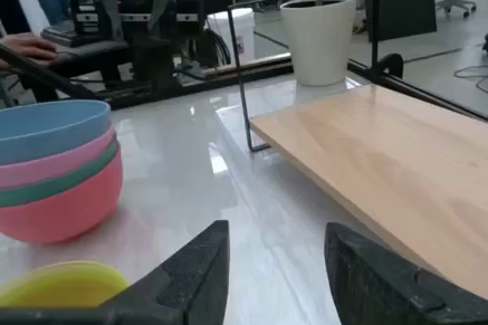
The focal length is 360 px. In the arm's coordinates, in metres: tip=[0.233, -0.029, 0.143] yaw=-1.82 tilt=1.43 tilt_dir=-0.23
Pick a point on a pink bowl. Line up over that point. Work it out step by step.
Pink bowl: at (22, 173)
Spot straight below the gripper: below the picture
Gap right in the picture ≈ -0.200 m
Gap up in the picture ≈ 0.168 m
Picture right, in the arm's axes = (cos(yaw), sin(yaw)) = (cos(-1.82), sin(-1.82)) = (-0.247, -0.969)
Picture up, in the arm's axes = (-sin(yaw), cos(yaw)) = (0.969, -0.247)
Move = gap right × picture right + gap up × picture up = -0.200 × (-0.247, -0.969) + 0.168 × (0.969, -0.247) = (0.212, 0.152) m
Target = tip + move = (0.233, -0.029) + (0.212, 0.152) = (0.445, 0.123) m
Distance to move = √(0.212² + 0.152²) = 0.261 m
Lined up already (within 0.02 m)? 0.261 ≥ 0.02, so no
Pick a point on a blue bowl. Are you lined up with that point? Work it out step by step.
Blue bowl: at (55, 132)
Spot straight below the gripper: below the picture
Gap right in the picture ≈ -0.174 m
Gap up in the picture ≈ 0.192 m
Picture right, in the arm's axes = (cos(yaw), sin(yaw)) = (cos(-1.82), sin(-1.82)) = (-0.247, -0.969)
Picture up, in the arm's axes = (-sin(yaw), cos(yaw)) = (0.969, -0.247)
Move = gap right × picture right + gap up × picture up = -0.174 × (-0.247, -0.969) + 0.192 × (0.969, -0.247) = (0.229, 0.121) m
Target = tip + move = (0.233, -0.029) + (0.229, 0.121) = (0.462, 0.092) m
Distance to move = √(0.229² + 0.121²) = 0.259 m
Lined up (within 0.02 m)? 0.259 ≥ 0.02, so no
